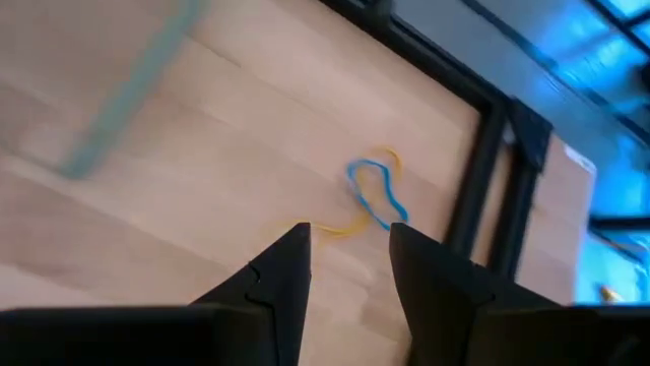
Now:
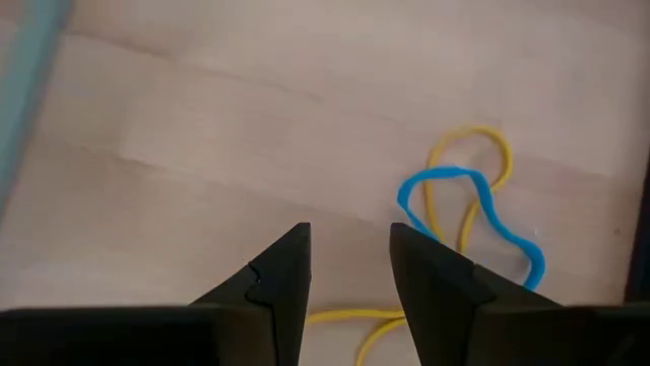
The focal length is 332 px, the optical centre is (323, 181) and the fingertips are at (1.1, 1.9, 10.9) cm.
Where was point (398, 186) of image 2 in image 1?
[346, 166]
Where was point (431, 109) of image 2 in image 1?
[366, 131]
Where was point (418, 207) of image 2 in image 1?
[356, 180]
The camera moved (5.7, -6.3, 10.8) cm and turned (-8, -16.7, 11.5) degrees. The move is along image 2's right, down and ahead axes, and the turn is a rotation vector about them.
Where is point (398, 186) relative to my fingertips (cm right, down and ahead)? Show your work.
Same point in image 1: (346, 166)
Lens distortion: small
With the camera's turn undone = (346, 166) rotated by (8, 16.7, -11.5) degrees = (440, 101)
Parallax in y = 101 − 186 = -85 px
Pixels from centre = 101 − 181 = -80 px
Depth = (focal length × move down − pixels from centre × move ahead) / parallax = (332 × (-6.3) − (-80) × 10.8) / (-85) = (-2091.6 − (-864)) / (-85) = -1227.6 / (-85) = 14.4 cm
Right of the camera = (x − centre x) × depth / focal length = (398 − 323) × 14.4 / 332 = 3.3 cm
Down from the camera = (y − centre y) × depth / focal length = (186 − 181) × 14.4 / 332 = 0.2 cm
Offset = (right, down, depth) − fingertips = (3.3, 0.2, 14.4) − (1.1, 1.9, 10.9) = (2.2, -1.7, 3.5) cm
Would the fingertips close on that exact spot? no
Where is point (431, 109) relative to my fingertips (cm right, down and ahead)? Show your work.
Same point in image 1: (366, 131)
Lens distortion: small
With the camera's turn undone = (366, 131) rotated by (8, 16.7, -11.5) degrees = (457, 57)
Parallax in y = 57 − 109 = -52 px
Pixels from centre = 57 − 181 = -124 px
Depth = (focal length × move down − pixels from centre × move ahead) / parallax = (332 × (-6.3) − (-124) × 10.8) / (-52) = (-2091.6 − (-1339.2)) / (-52) = -752.4 / (-52) = 14.5 cm
Right of the camera = (x − centre x) × depth / focal length = (431 − 323) × 14.5 / 332 = 4.7 cm
Down from the camera = (y − centre y) × depth / focal length = (109 − 181) × 14.5 / 332 = -3.1 cm
Offset = (right, down, depth) − fingertips = (4.7, -3.1, 14.5) − (1.1, 1.9, 10.9) = (3.6, -5.0, 3.6) cm
Would the fingertips close on that exact spot? no
